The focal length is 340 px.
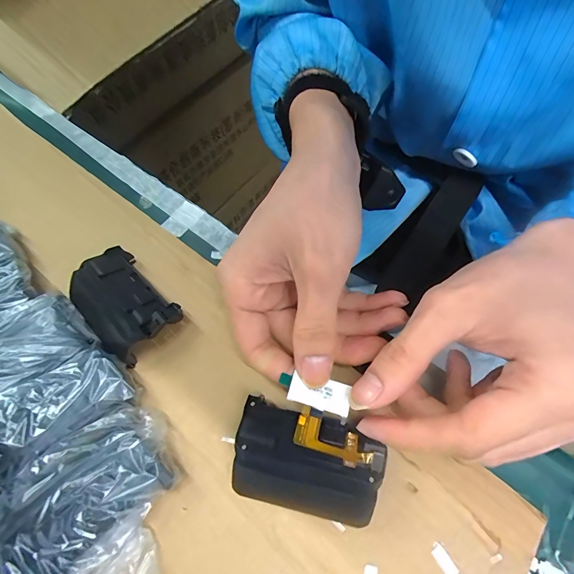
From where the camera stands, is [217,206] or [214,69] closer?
[214,69]

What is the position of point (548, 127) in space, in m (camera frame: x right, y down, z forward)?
(0.177, -0.108, 0.230)

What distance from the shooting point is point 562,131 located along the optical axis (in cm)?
22.7

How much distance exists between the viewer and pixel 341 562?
0.160m

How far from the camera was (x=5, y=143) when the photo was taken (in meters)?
0.328

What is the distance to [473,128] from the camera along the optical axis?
243mm

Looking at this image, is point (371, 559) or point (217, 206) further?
point (217, 206)

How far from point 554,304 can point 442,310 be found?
0.044 metres

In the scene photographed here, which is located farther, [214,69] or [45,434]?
[214,69]

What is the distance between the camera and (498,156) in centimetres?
25.8

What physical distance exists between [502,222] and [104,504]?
1.153 ft

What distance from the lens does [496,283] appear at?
0.155 meters

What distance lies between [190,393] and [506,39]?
11.19 inches

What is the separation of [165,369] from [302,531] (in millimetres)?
115

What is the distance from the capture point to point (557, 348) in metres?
0.132

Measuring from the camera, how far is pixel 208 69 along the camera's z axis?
0.605m

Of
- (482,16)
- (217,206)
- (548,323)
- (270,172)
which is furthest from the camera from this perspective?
(270,172)

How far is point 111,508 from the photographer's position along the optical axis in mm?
154

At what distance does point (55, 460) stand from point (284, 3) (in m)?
0.348

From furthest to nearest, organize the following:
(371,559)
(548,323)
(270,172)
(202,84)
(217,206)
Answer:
1. (270,172)
2. (217,206)
3. (202,84)
4. (371,559)
5. (548,323)

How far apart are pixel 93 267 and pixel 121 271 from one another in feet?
0.059

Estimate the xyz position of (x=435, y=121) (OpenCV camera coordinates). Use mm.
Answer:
(111, -124, 254)

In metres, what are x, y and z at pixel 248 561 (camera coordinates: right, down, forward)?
(-0.018, 0.130, 0.161)
